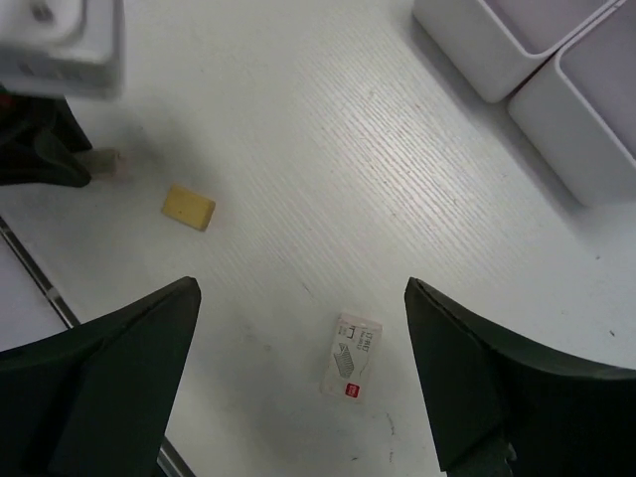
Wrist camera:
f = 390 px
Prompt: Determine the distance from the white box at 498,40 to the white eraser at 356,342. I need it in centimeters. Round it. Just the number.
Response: 20

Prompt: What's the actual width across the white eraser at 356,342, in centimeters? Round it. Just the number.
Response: 3

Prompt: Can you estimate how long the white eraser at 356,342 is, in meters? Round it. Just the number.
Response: 0.05

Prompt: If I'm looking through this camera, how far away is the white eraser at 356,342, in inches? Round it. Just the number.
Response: 10

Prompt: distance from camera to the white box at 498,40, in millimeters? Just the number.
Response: 206

